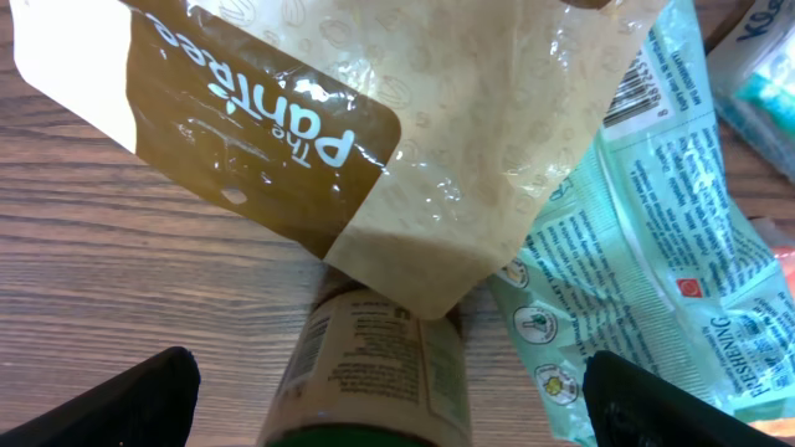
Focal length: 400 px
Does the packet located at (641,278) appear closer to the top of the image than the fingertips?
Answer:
Yes.
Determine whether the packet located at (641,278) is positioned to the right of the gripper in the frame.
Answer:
Yes.
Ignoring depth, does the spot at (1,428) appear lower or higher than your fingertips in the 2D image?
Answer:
Lower.
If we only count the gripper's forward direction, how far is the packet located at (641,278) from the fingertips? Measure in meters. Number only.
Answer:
0.017
